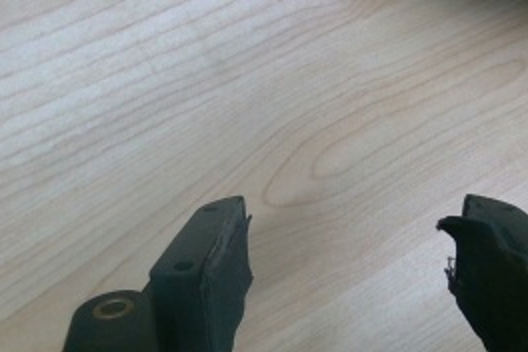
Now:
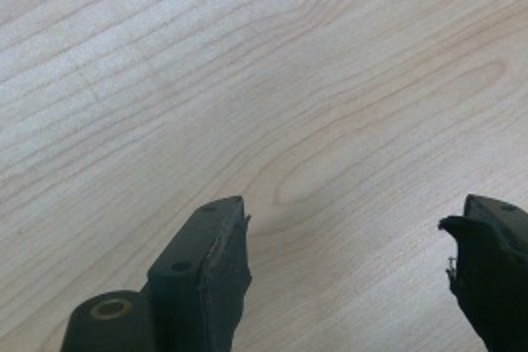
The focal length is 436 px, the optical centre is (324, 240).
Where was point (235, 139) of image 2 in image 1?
[277, 115]
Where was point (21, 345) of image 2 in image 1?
[68, 294]
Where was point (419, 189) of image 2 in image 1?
[443, 171]
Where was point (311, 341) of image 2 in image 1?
[337, 307]
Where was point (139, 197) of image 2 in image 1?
[186, 163]
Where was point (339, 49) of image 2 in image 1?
[376, 39]
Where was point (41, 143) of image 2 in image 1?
[100, 108]
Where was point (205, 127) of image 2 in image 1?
[251, 102]
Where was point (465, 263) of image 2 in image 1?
on the gripper
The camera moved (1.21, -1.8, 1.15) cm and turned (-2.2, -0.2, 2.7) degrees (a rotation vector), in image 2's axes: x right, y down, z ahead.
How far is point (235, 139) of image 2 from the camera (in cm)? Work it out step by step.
Match in image 1: (277, 115)
Lens distortion: small
Corrected for the turn = (277, 115) rotated by (2.2, 0.2, -2.7) degrees = (272, 99)
Disparity in y = 99 − 139 = -40 px
Pixels from centre = 99 − 240 = -141 px
Depth = (focal length × move down − pixels from centre × move ahead) / disparity = (436 × (-1.8) − (-141) × 1.15) / (-40) = (-784.8 − (-162.15)) / (-40) = -622.65 / (-40) = 15.6 cm
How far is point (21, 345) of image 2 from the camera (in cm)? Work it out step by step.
Match in image 1: (68, 294)
Lens distortion: small
Corrected for the turn = (68, 294) rotated by (2.2, 0.2, -2.7) degrees = (74, 289)
Disparity in y = 289 − 345 = -56 px
Pixels from centre = 289 − 240 = 49 px
Depth = (focal length × move down − pixels from centre × move ahead) / disparity = (436 × (-1.8) − 49 × 1.15) / (-56) = (-784.8 − 56.35) / (-56) = -841.15 / (-56) = 15.0 cm
